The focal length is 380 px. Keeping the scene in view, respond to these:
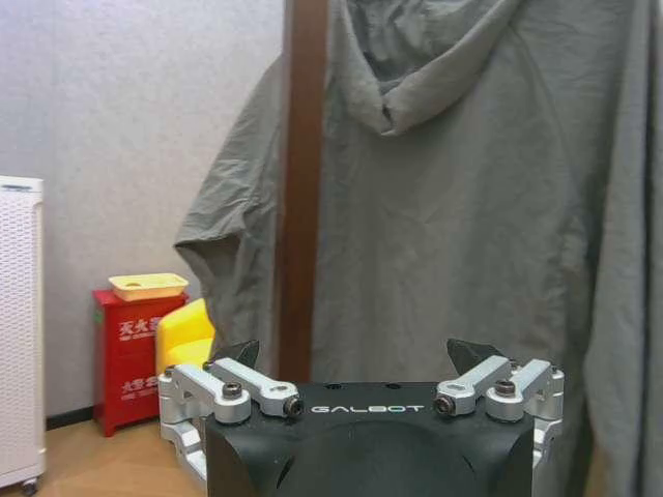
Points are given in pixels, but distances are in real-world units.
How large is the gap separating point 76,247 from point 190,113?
0.769 metres

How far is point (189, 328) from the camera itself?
158.8 centimetres

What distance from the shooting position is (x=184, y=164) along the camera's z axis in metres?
1.760

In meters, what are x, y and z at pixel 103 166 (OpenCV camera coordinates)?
(-0.920, -0.330, 1.552)

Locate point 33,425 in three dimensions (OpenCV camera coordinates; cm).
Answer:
(-103.3, 63.9, 132.7)

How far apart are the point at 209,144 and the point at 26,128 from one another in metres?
0.703

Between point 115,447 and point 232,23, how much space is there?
1.968 m

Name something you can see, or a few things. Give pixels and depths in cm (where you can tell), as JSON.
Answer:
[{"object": "red cabinet", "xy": [136, 353], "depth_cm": 157.9}, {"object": "hoodie", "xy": [466, 186]}]

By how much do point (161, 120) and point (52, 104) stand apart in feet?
1.300

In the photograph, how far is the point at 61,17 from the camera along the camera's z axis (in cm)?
140.3

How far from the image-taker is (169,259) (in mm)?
1770

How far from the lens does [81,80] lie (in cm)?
146.5

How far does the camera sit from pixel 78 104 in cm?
147.1

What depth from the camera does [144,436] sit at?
5.305 ft

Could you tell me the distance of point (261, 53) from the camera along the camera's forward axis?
6.117 feet
